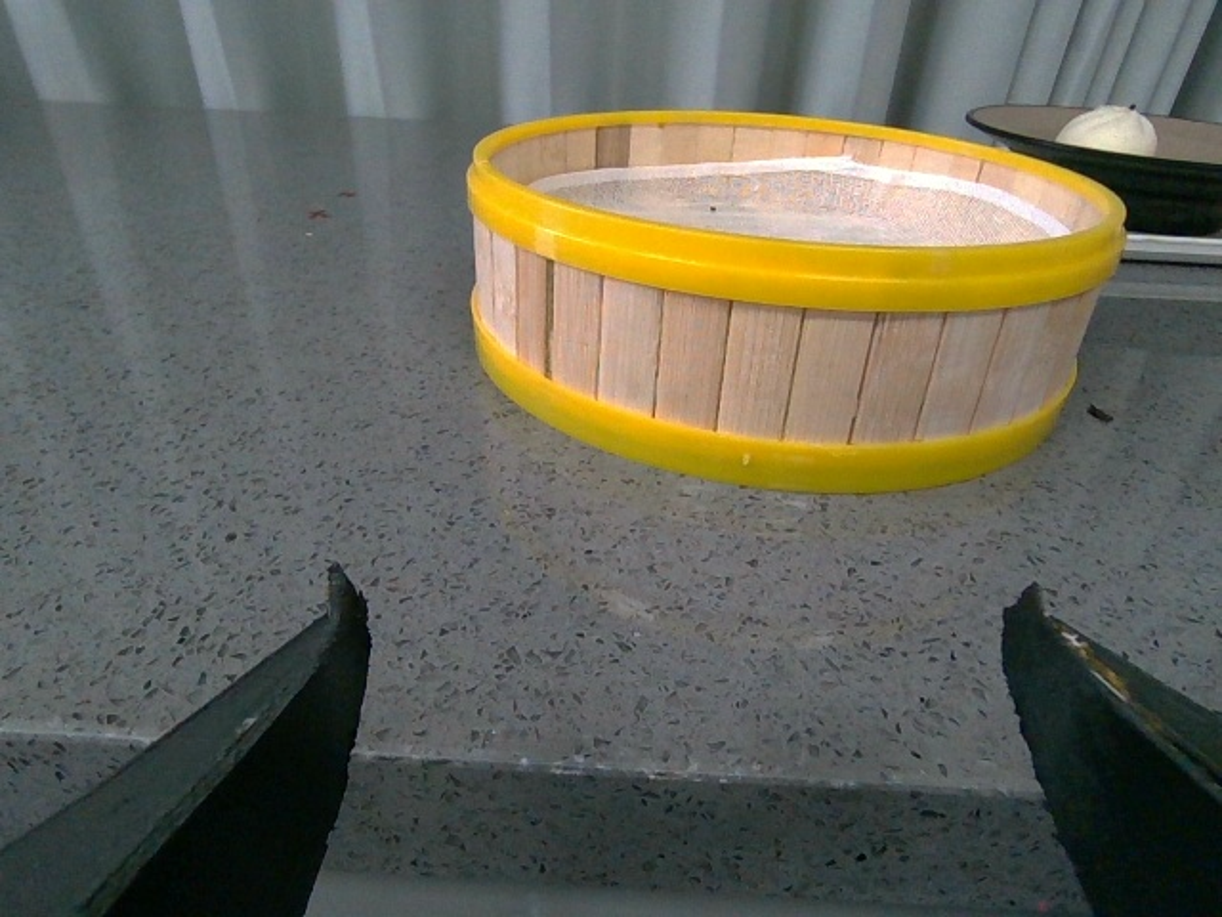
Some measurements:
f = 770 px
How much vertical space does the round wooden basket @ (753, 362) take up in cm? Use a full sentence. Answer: The round wooden basket @ (753, 362) rises 6.6 cm from the countertop.
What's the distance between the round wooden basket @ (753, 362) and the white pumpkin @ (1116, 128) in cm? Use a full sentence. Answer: A string stretched from the round wooden basket @ (753, 362) to the white pumpkin @ (1116, 128) would measure 39.6 cm.
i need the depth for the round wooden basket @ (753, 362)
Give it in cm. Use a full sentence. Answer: The camera depth at the round wooden basket @ (753, 362) is 19.6 cm.
